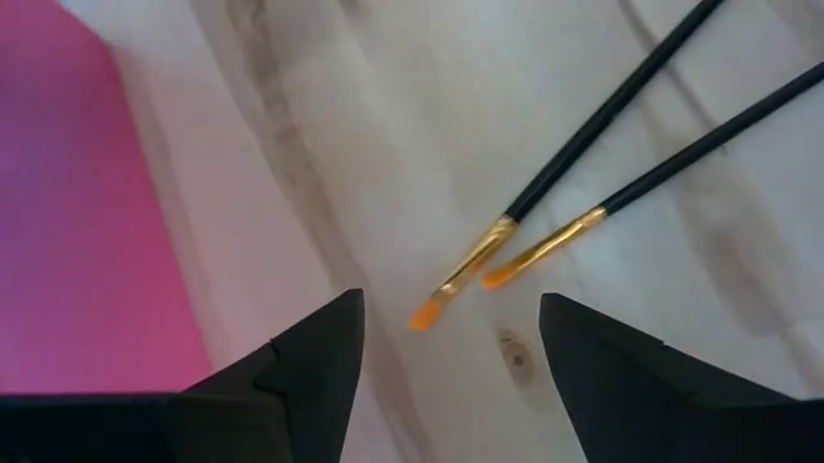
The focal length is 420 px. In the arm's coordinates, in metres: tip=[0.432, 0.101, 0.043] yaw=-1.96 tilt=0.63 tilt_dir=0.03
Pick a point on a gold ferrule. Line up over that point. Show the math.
Gold ferrule: pixel (505, 225)
Spot straight below the gripper: (471, 311)
Error right in the image ≈ 0.011 m
Error up in the image ≈ 0.027 m
Image right, in the arm's axes = (cos(yaw), sin(yaw)) = (cos(-1.96), sin(-1.96)) = (-0.379, -0.925)
Image up, in the arm's axes = (-sin(yaw), cos(yaw)) = (0.925, -0.379)
Move = error right × image right + error up × image up = 0.011 × (-0.379, -0.925) + 0.027 × (0.925, -0.379) = (0.021, -0.020) m
Goal = tip + move = (0.432, 0.101) + (0.021, -0.020) = (0.453, 0.081) m
Length of the move = √(0.021² + (-0.020)²) = 0.029 m
Already lined up (within 0.02 m)? 0.029 ≥ 0.02, so no
